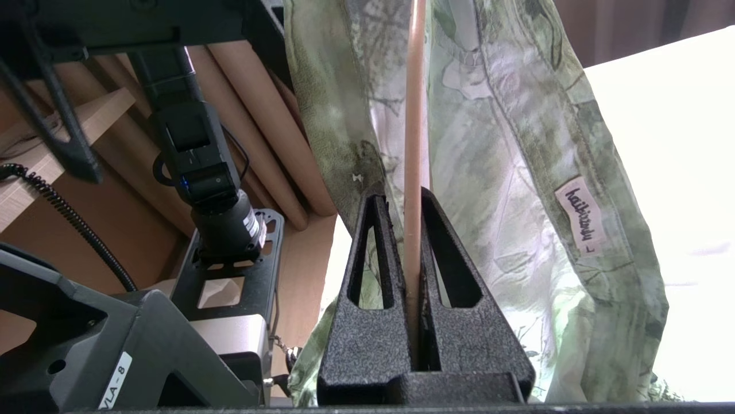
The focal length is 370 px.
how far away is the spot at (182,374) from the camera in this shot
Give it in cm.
27.5 centimeters
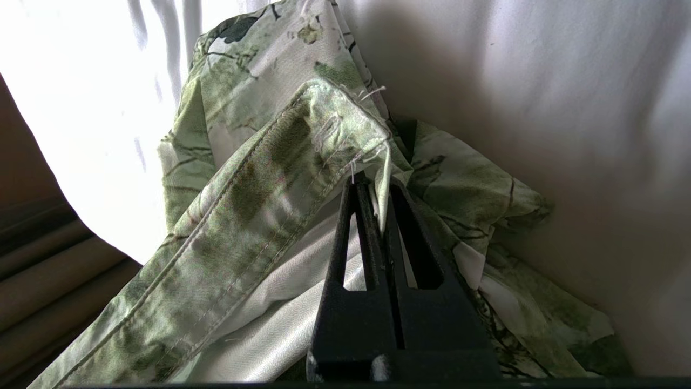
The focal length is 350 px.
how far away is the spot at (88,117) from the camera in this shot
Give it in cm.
39.8 centimeters
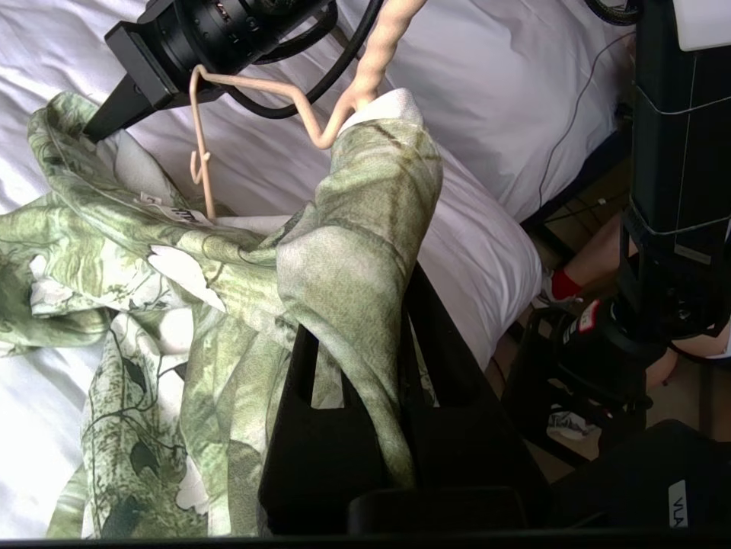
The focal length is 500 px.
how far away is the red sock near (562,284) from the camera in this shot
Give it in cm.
153.9 centimeters
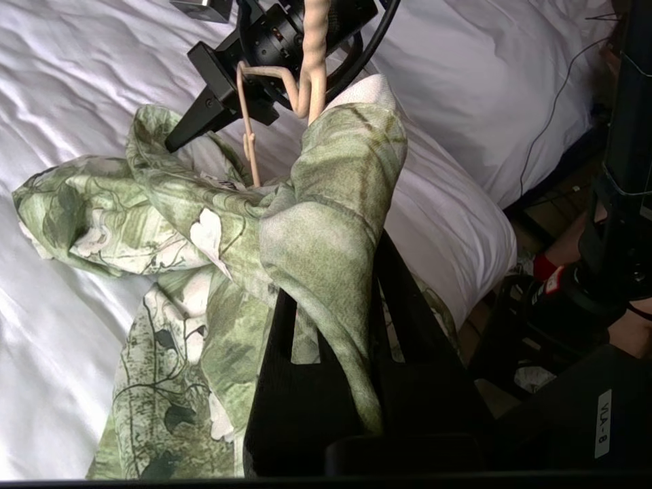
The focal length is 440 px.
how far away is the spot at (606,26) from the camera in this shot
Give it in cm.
129.3 centimeters
